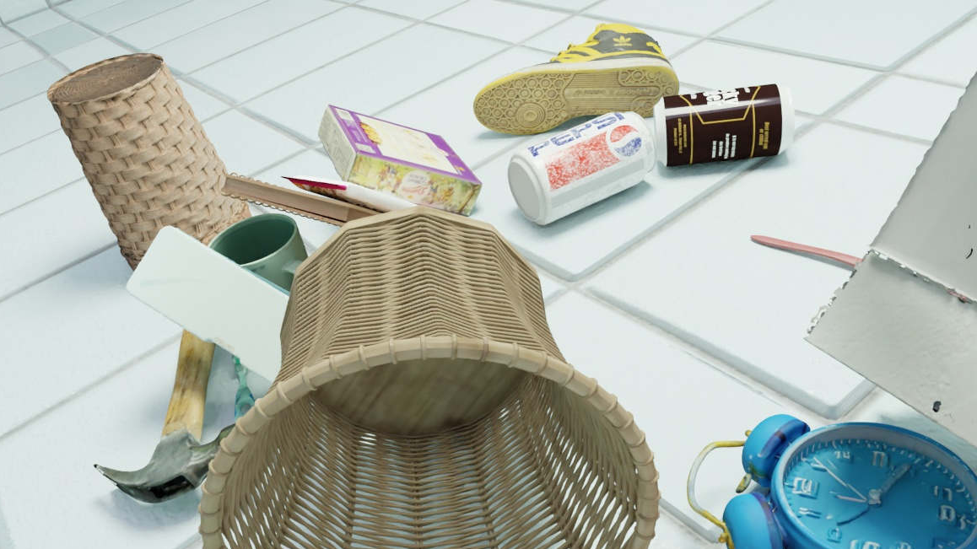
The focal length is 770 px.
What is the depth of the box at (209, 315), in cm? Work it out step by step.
Edges: (134, 269), (281, 364)
Physical size: about 14.0 cm
Size in the image = sqrt((281 - 134)^2 + (364 - 269)^2) = 175 px
Depth = focal length * physical size / size in the image = 770 * 14.0 / 175 = 61.6 cm
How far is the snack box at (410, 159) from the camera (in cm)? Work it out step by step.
Edges: (320, 138), (481, 185)
Physical size: about 18.3 cm
Size in the image = sqrt((481 - 320)^2 + (185 - 138)^2) = 168 px
Depth = focal length * physical size / size in the image = 770 * 18.3 / 168 = 83.9 cm
